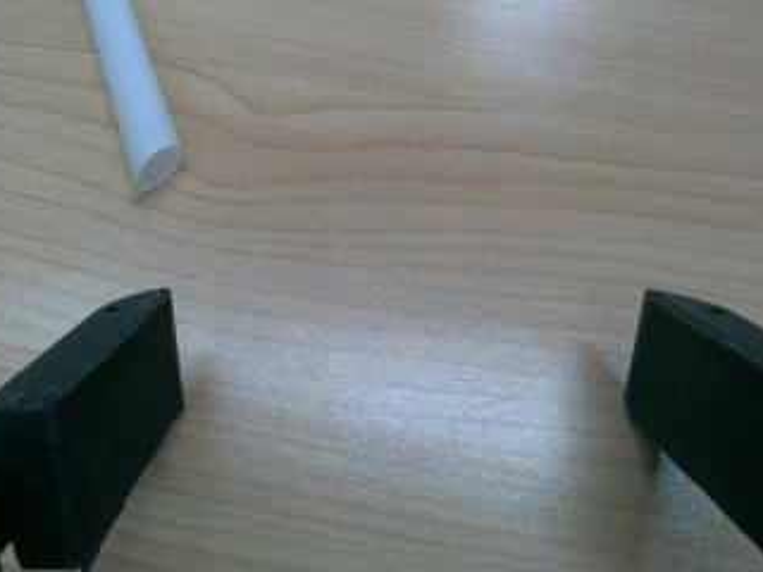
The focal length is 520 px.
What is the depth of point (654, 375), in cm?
8.0
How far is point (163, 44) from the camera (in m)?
0.148
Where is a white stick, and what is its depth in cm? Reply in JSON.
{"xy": [151, 144], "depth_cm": 11.8}
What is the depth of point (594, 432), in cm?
9.7
